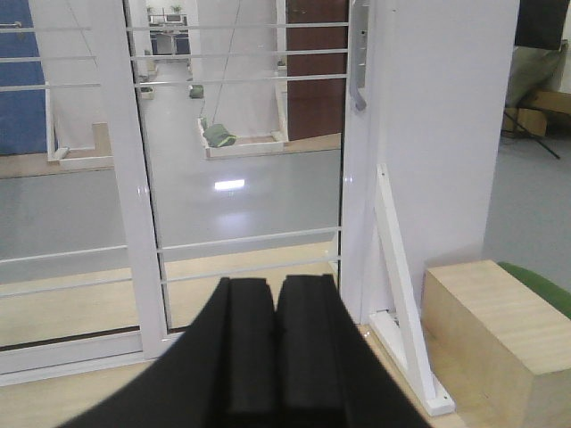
distance from camera to the surface at x=219, y=349?
=> 0.3 ft.
Could you check which is nearer to the camera, the surface at x=422, y=322 or the surface at x=187, y=128?
Options: the surface at x=422, y=322 | the surface at x=187, y=128
=> the surface at x=187, y=128
Range to the surface at x=212, y=185?
Options: 4.1 ft | 2.2 ft
=> 4.1 ft
Of the surface at x=442, y=257 and the surface at x=237, y=18, which sits deeper in the scene?
Options: the surface at x=442, y=257 | the surface at x=237, y=18
=> the surface at x=442, y=257
How much distance separates the camera from the surface at x=391, y=68?
Options: 4.1 ft | 2.7 ft
=> 4.1 ft
I need the actual distance from the surface at x=187, y=128 to the surface at x=212, y=185, not the on-screen one.
Options: 0.3 ft | 0.6 ft
=> 0.6 ft
